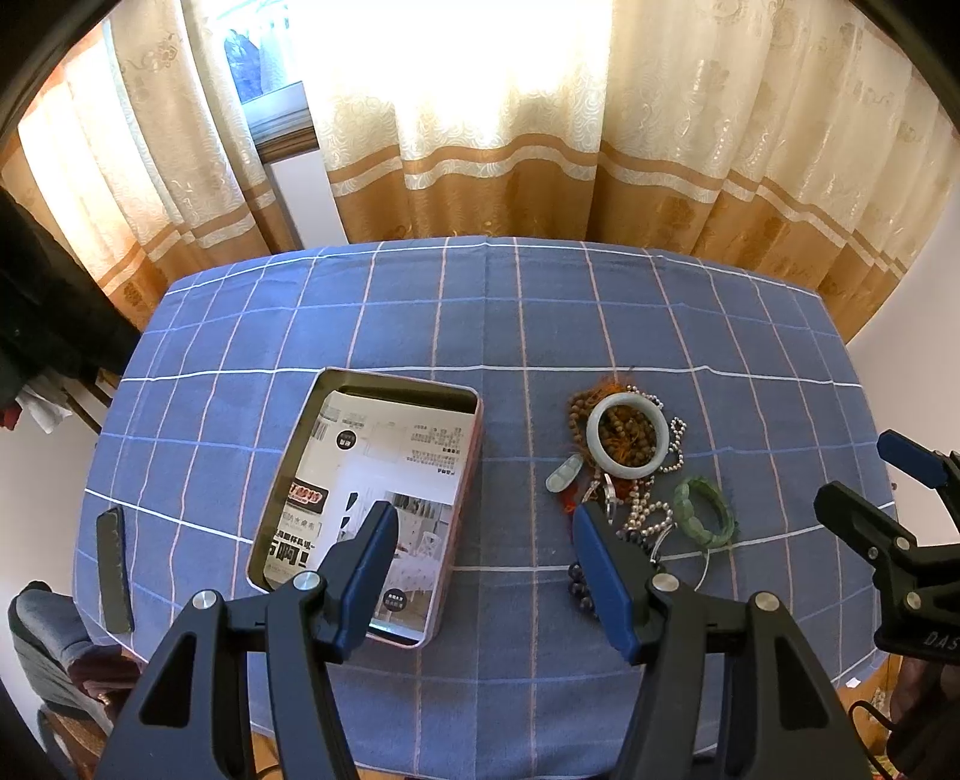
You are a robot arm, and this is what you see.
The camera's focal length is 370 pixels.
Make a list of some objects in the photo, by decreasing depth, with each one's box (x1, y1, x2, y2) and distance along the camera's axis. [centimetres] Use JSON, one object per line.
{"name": "brown bead necklace", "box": [568, 390, 656, 467], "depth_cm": 30.0}
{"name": "white jade bangle", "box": [586, 392, 670, 480], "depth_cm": 29.6}
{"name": "green jade bangle", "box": [673, 477, 737, 550], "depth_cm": 26.0}
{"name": "dark bead bracelet", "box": [568, 562, 596, 618], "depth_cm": 25.4}
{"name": "blue checkered tablecloth", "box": [74, 237, 893, 779], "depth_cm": 22.6}

